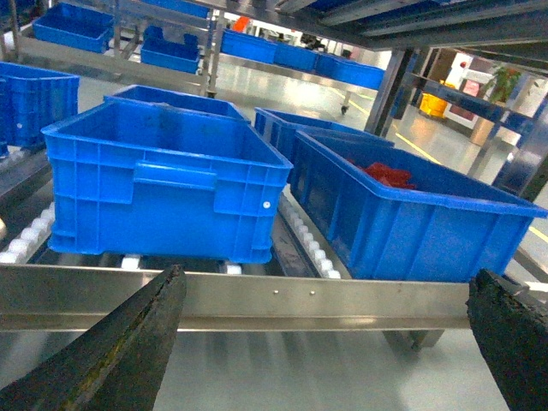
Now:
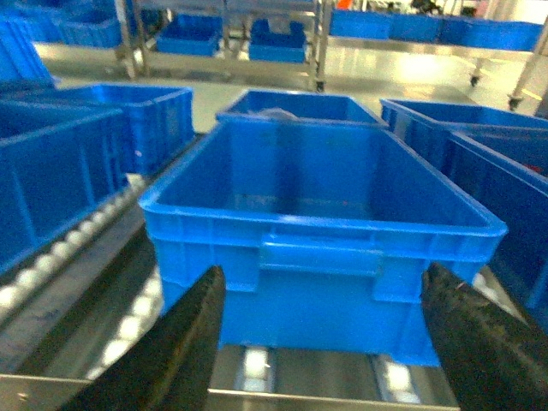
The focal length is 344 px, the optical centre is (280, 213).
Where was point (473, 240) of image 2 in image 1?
[273, 172]
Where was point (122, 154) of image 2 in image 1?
[3, 124]
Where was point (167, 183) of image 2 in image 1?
[64, 125]
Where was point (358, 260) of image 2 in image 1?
[201, 178]
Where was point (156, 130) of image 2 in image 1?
[40, 107]
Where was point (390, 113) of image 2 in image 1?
[261, 118]
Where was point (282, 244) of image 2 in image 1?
[150, 165]
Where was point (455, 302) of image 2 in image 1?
on the gripper
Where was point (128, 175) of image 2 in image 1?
[7, 146]
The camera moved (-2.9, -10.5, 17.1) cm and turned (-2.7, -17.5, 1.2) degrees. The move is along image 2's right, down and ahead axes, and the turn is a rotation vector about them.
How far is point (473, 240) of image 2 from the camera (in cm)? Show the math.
In image 1: (273, 172)
Lens distortion: small
Without the rotation = (273, 172) rotated by (2.7, 17.5, -1.2) degrees = (380, 152)
Shift in x = 380 - 473 = -93 px
Pixels from centre = 380 - 280 = 100 px
Depth = (focal length * move right - pixels from centre * move ahead) / shift = (344 * (-2.9) - 100 * 17.1) / (-93) = (-997.6 - 1710) / (-93) = -2707.6 / (-93) = 29.1 cm
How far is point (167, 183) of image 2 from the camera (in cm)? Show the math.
In image 1: (64, 125)
Lens distortion: small
Without the rotation = (64, 125) rotated by (2.7, 17.5, -1.2) degrees = (187, 123)
Shift in y = 123 - 183 = -60 px
Pixels from centre = 123 - 213 = -90 px
Depth = (focal length * move down - pixels from centre * move ahead) / shift = (344 * (-10.5) - (-90) * 17.1) / (-60) = (-3612 - (-1539)) / (-60) = -2073 / (-60) = 34.5 cm
